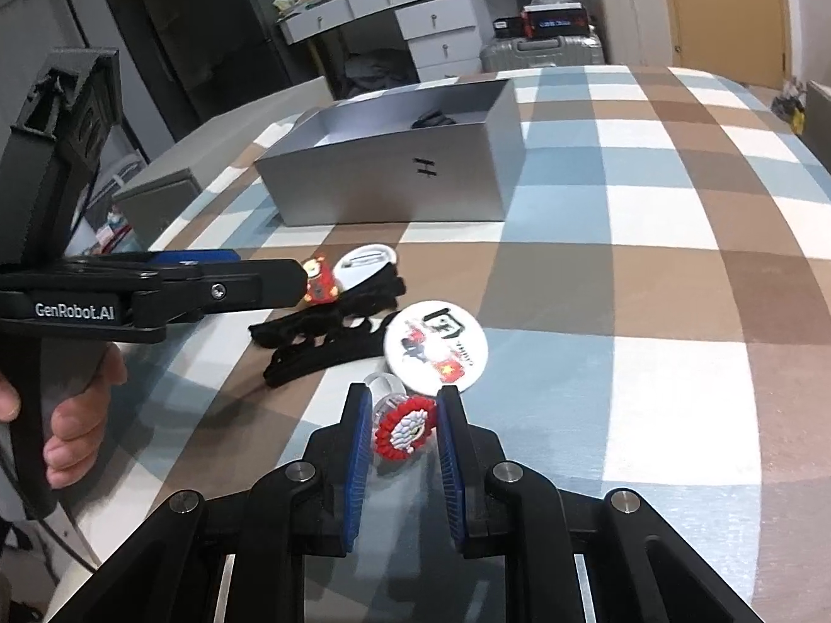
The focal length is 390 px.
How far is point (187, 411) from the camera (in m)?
0.190
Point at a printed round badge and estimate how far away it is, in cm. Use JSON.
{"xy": [434, 342], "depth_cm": 15.8}
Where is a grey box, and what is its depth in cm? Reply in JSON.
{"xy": [357, 160], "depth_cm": 23.4}
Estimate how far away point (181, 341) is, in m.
0.242
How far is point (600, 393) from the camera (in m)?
0.132
